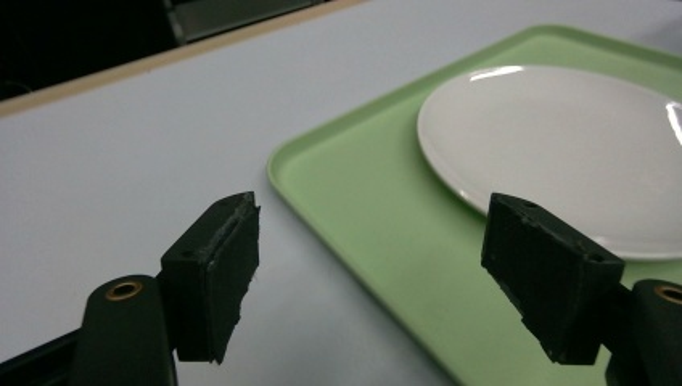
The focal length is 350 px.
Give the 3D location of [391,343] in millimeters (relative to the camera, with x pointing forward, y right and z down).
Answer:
(171, 25, 74)

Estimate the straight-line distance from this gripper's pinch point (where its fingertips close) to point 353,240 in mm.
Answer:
99

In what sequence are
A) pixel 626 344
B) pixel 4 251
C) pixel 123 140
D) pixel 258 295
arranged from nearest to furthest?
1. pixel 626 344
2. pixel 258 295
3. pixel 4 251
4. pixel 123 140

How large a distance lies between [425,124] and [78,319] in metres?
0.259

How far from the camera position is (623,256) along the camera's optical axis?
0.192 metres

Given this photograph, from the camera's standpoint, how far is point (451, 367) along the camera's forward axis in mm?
154

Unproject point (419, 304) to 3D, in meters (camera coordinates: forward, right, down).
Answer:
(0.180, 0.040, 0.058)

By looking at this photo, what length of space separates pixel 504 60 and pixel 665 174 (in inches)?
7.21

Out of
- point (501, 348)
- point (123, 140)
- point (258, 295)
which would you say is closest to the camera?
point (501, 348)

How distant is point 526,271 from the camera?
0.083 meters

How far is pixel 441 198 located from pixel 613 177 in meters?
0.123

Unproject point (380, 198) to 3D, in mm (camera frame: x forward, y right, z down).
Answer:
(233, 26, 4)

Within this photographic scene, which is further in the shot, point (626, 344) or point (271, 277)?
point (271, 277)

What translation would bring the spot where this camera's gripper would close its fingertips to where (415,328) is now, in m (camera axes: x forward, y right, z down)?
(0.052, 0.026, 0.057)

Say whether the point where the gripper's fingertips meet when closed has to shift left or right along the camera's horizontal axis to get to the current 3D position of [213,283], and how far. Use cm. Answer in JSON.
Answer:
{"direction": "left", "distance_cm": 3.5}

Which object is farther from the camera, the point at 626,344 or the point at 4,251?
the point at 4,251

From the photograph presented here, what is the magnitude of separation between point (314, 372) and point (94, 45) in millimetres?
1701

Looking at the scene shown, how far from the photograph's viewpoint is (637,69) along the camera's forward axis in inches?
13.30

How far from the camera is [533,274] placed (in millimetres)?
81

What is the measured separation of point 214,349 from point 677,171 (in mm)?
316

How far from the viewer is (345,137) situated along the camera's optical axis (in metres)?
0.280

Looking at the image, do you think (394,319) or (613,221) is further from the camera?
(613,221)

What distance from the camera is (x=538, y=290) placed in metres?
0.080

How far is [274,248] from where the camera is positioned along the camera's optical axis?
21.3 centimetres

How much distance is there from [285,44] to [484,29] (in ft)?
0.811

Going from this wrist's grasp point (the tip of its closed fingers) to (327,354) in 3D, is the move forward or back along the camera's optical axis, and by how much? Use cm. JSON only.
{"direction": "forward", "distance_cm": 5.5}

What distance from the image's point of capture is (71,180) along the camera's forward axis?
270 millimetres
